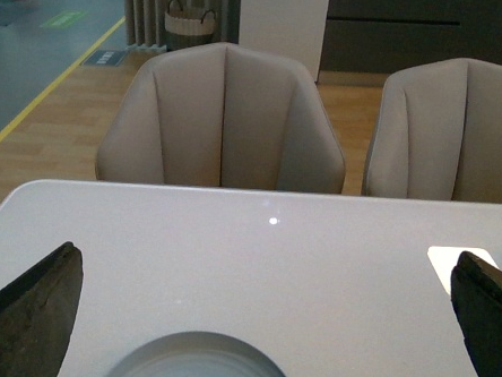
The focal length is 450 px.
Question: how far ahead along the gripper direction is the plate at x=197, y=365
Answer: 21.9 cm

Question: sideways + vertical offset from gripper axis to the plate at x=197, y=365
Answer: 3.5 cm left, 33.5 cm down

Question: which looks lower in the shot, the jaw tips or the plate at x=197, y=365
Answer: the plate at x=197, y=365

